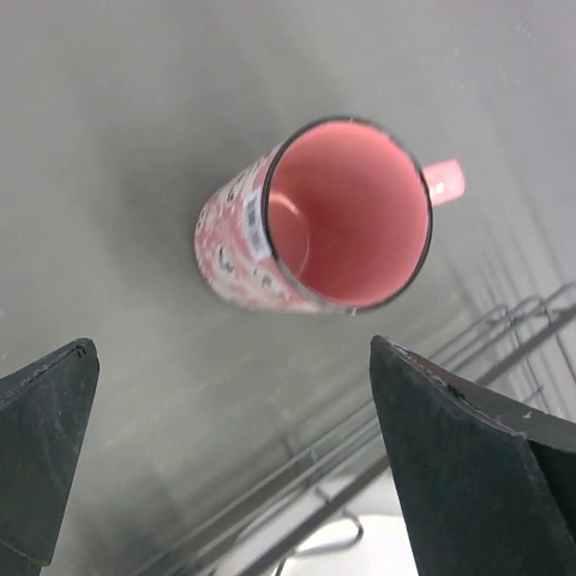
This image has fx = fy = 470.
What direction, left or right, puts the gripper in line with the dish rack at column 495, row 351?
Right, judging by the image.
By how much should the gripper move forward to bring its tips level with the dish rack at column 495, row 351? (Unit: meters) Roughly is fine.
Roughly 0.13 m.
